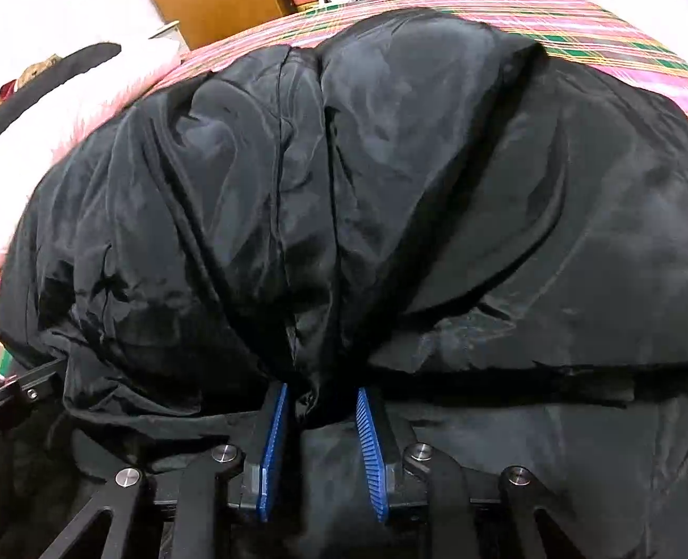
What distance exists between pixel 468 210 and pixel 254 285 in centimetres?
7.1

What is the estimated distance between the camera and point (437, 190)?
3.56 inches

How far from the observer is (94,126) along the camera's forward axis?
1.908ft

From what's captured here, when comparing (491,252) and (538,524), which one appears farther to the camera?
(491,252)

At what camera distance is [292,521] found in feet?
0.24

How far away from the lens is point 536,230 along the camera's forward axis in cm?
8.9

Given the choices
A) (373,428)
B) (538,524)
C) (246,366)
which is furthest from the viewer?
(246,366)

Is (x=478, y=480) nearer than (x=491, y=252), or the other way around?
(x=478, y=480)

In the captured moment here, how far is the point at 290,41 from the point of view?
505 mm

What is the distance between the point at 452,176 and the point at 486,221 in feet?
0.06

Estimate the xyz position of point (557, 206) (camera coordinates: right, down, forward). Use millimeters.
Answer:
(70, -26, 88)

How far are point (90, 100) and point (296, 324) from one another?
2.956ft

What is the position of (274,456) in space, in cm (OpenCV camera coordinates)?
(-1.7, 4.4, 7.1)

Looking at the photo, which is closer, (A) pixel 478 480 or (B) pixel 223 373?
(A) pixel 478 480

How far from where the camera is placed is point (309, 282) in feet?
0.31

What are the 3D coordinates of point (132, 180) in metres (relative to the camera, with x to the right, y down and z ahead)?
(-0.082, -0.041, 0.104)

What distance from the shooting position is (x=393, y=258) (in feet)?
0.29

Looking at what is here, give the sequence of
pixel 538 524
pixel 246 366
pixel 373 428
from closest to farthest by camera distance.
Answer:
1. pixel 538 524
2. pixel 373 428
3. pixel 246 366

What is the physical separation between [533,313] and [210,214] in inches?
4.33

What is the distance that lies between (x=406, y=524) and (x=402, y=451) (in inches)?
0.77

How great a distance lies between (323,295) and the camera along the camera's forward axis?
0.308 feet

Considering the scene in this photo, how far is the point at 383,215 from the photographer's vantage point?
0.09 m

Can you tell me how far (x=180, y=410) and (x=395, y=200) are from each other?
10.7 cm
